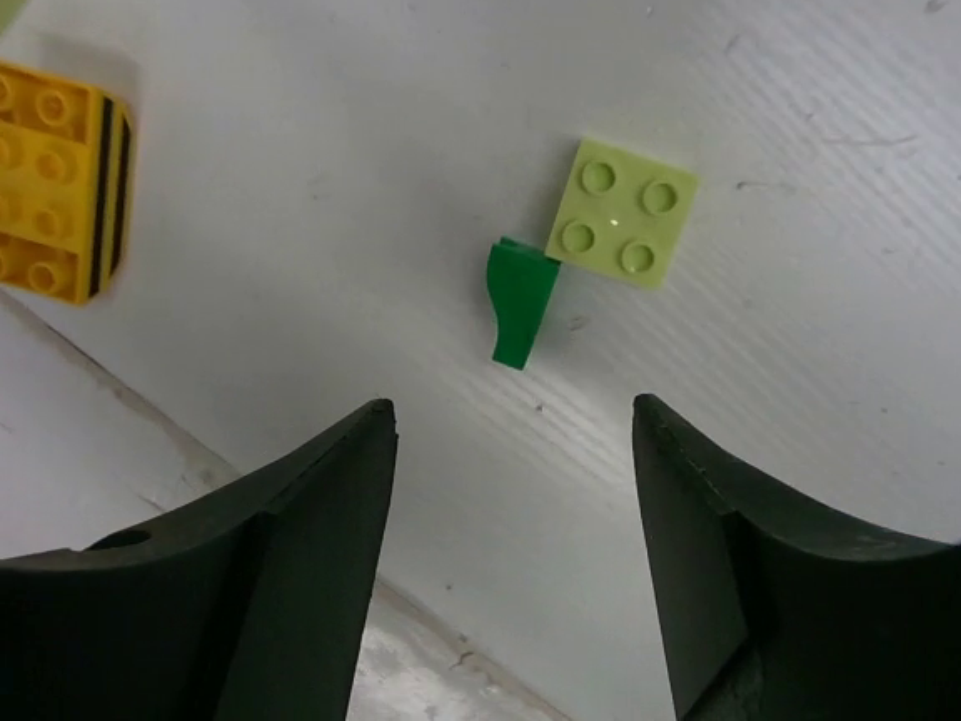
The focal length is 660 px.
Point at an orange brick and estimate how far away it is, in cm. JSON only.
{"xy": [50, 179], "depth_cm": 18.0}
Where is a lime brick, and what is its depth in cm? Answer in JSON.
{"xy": [624, 212], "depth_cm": 16.8}
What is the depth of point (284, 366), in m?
0.209
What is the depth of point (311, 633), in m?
0.093
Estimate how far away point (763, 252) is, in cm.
18.5
